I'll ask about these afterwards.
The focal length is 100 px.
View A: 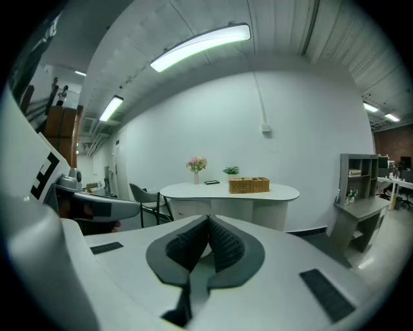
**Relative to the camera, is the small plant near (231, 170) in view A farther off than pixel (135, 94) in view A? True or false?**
false

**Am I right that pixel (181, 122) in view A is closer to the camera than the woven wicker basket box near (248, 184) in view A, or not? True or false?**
false

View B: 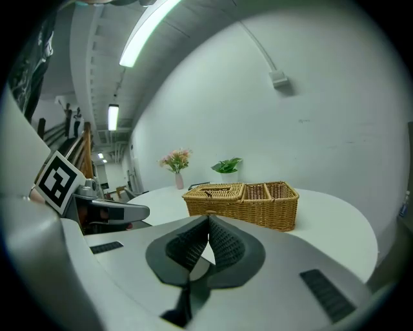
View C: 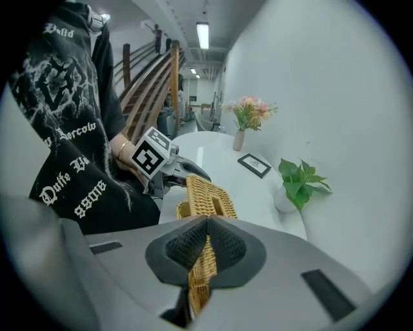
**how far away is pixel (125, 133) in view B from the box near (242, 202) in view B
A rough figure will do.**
~4.9 m

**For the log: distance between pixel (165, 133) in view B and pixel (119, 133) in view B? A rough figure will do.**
~3.8 m

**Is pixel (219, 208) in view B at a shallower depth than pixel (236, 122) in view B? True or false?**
true

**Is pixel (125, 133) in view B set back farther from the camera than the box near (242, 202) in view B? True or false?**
true

